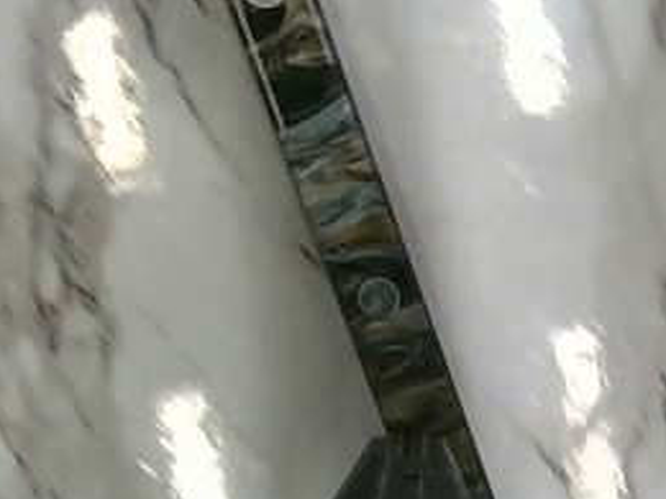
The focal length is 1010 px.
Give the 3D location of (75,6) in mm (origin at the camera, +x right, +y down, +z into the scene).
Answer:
(-36, -34, 152)

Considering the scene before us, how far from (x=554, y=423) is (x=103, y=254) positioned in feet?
0.24

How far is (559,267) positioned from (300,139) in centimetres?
4.4

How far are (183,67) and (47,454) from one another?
6.4 cm

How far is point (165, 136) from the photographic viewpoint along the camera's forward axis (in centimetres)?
15.4

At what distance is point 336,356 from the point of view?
0.516 ft

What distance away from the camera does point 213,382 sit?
0.16 meters

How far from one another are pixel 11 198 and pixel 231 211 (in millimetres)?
32

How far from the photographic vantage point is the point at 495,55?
150 millimetres

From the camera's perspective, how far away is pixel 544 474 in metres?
0.16

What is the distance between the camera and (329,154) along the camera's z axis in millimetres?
147

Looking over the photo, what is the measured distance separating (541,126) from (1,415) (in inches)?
3.72

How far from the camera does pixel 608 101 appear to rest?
150mm

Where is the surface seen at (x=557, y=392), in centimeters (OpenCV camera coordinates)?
(3.6, 2.3, 15.6)

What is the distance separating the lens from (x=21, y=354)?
160 mm

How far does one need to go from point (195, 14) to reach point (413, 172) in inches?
1.53

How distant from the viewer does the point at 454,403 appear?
14.9 cm

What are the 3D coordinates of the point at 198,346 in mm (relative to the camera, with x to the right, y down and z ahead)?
(-20, 15, 158)
